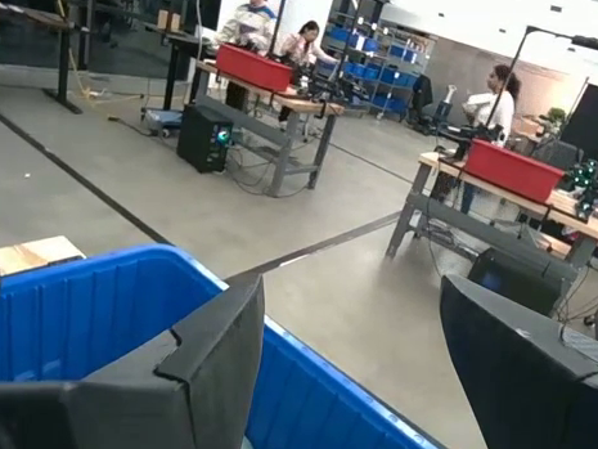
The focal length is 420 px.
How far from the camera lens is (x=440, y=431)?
1865 millimetres

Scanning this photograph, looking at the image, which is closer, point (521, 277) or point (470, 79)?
point (521, 277)

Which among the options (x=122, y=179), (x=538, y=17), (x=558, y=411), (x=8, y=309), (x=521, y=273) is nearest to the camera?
(x=558, y=411)

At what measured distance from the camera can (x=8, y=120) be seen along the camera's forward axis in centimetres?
377.5

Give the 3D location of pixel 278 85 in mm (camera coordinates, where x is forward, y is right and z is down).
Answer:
(3427, -162, -1136)

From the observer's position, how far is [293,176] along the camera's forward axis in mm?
4357

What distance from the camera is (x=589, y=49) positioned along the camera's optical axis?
307.5 cm

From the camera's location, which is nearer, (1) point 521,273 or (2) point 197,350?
(2) point 197,350

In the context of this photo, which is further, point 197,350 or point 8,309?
point 8,309

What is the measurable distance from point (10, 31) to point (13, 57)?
0.260 meters

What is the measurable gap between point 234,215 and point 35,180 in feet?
4.462

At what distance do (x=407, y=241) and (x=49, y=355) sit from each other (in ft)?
10.851

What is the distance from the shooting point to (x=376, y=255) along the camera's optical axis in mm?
3266

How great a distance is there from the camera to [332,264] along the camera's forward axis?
297.7 cm

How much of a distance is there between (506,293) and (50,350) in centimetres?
251.4

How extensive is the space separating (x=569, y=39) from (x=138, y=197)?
3556 millimetres

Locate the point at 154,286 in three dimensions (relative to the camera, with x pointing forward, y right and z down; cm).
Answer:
(65.8, -22.0, 9.5)

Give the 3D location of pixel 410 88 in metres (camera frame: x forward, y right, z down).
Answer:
(5.525, 1.510, -1.833)

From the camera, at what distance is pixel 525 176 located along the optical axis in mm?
2559

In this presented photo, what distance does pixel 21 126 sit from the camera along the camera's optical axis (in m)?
3.729

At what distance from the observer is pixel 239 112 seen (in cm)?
366.8

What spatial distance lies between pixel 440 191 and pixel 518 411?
3333 millimetres

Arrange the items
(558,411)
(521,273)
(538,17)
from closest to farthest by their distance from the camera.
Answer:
(558,411) < (521,273) < (538,17)
